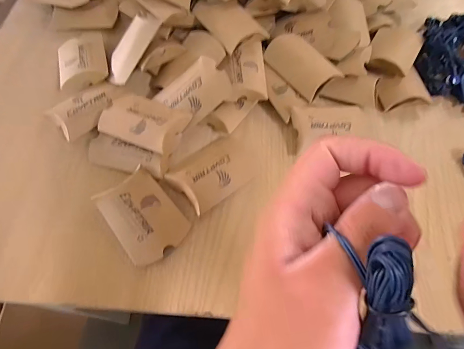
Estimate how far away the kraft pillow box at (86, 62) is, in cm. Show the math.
Edge pixels: (83, 33), (83, 89)
Actual span ≈ 6.7 cm
Span in pixels = 89 - 33 = 56 px
Focal length ≈ 310 px
Distance from the camera = focal length × actual span / span in pixels = 310 × 6.7 / 56 = 37.1 cm
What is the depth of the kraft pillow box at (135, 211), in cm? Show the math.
Edge pixels: (117, 185), (163, 256)
Actual span ≈ 7.9 cm
Span in pixels = √((163 - 117)² + (256 - 185)²) = 85 px
Distance from the camera = focal length × actual span / span in pixels = 310 × 7.9 / 85 = 28.8 cm
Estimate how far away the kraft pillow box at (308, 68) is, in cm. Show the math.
Edge pixels: (272, 39), (322, 84)
Actual span ≈ 7.9 cm
Span in pixels = √((322 - 272)² + (84 - 39)²) = 67 px
Distance from the camera = focal length × actual span / span in pixels = 310 × 7.9 / 67 = 36.6 cm
